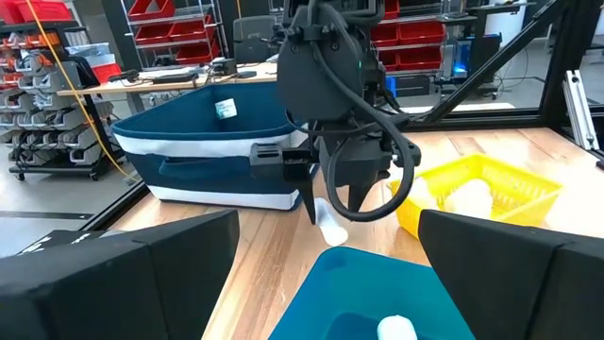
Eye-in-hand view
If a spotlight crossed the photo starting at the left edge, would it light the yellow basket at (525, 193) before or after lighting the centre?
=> after
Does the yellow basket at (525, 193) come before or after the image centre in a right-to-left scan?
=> before
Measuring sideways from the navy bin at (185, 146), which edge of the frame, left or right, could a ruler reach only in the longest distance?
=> right
